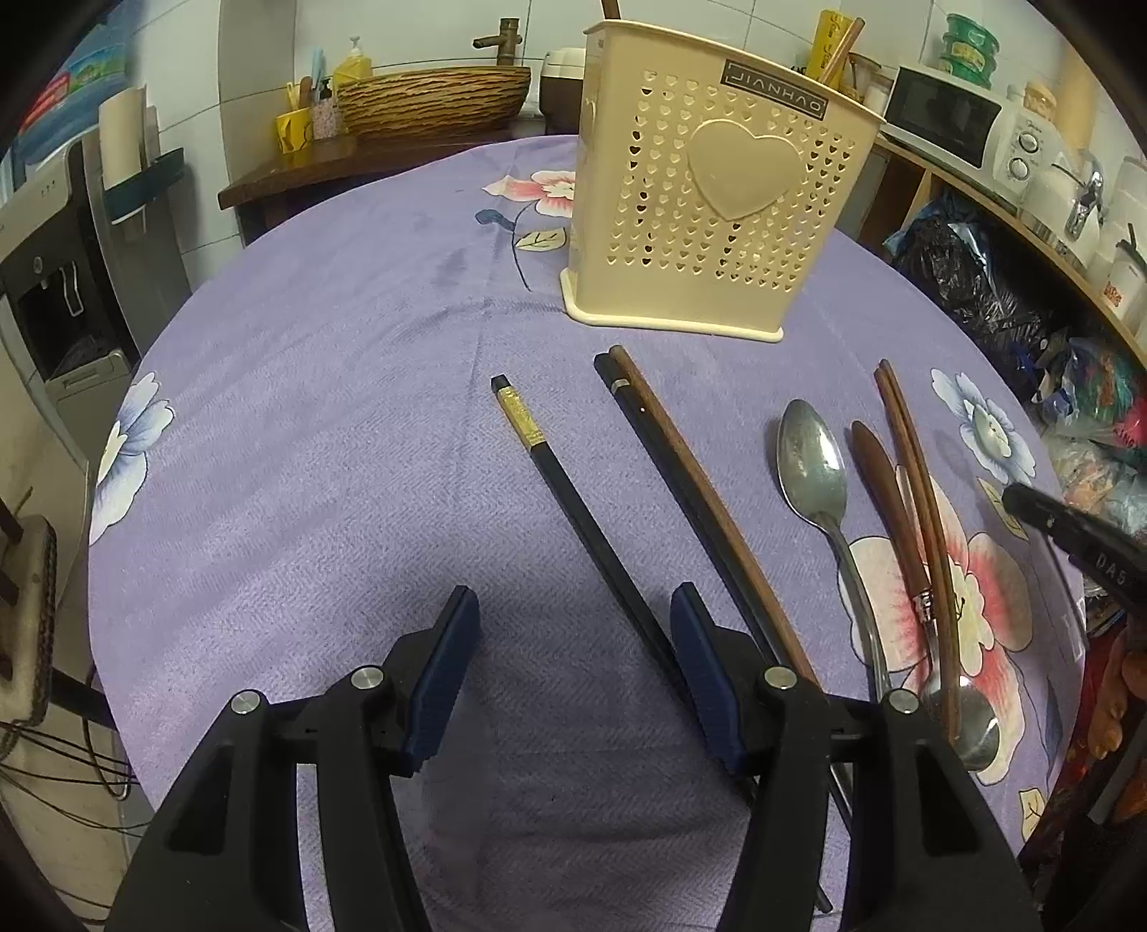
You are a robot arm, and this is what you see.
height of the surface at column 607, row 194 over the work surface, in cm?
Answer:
Its height is 6.9 cm.
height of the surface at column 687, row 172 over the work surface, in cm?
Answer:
Its height is 8.7 cm.
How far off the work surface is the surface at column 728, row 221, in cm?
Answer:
Its height is 6.6 cm.
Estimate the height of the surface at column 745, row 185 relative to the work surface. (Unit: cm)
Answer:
It's 8.7 cm up.
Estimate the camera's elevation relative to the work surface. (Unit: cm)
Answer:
It's 12.5 cm up.
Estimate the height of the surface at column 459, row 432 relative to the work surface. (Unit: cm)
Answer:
It's 0.0 cm up.
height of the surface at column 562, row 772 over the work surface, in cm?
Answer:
Its height is 0.0 cm.
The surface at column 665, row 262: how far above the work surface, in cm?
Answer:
It's 3.7 cm up.
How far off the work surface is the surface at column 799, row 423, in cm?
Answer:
Its height is 1.7 cm.
